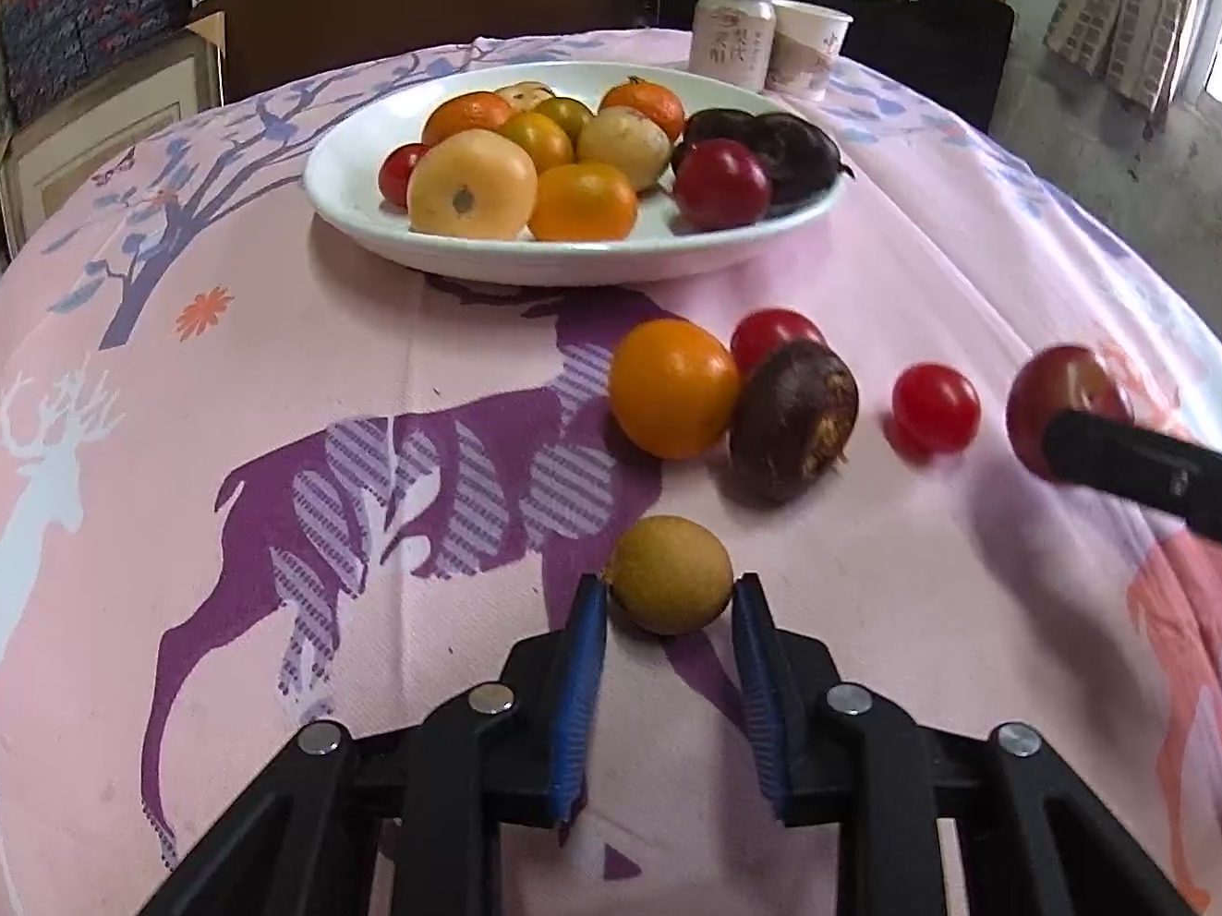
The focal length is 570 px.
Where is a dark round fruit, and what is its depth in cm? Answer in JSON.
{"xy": [794, 417], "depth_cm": 13.3}
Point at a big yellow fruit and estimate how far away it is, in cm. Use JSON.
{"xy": [471, 184], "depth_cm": 15.5}
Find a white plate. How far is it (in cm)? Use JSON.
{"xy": [348, 155], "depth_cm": 21.8}
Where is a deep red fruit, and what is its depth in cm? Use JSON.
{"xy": [722, 188], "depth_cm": 20.3}
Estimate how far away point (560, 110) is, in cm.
22.9
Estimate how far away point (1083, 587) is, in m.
0.143
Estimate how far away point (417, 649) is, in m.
0.119
